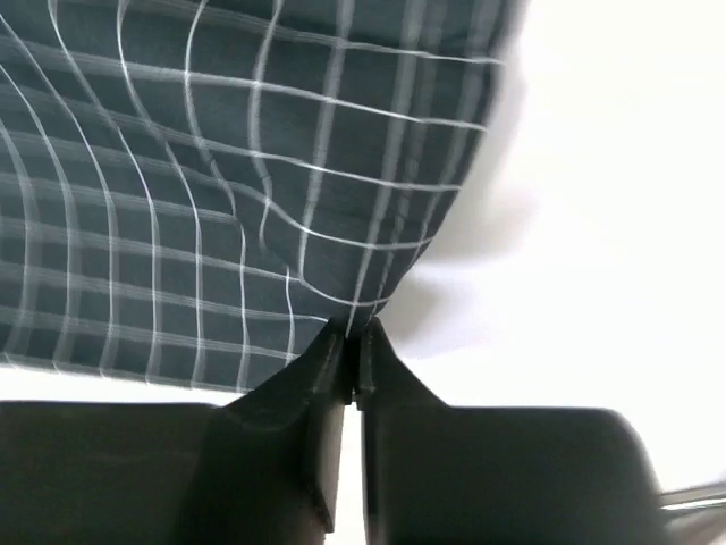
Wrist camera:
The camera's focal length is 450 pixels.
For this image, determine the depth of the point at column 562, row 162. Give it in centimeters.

Around 14.1 centimeters.

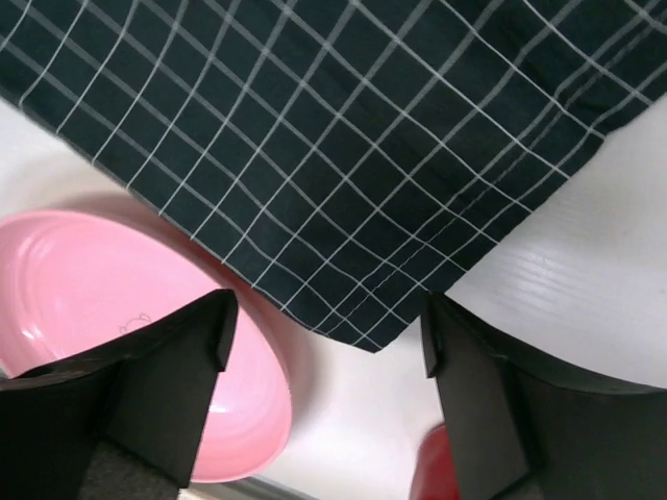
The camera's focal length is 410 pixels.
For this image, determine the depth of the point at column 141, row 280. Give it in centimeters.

Around 22.4 centimeters.

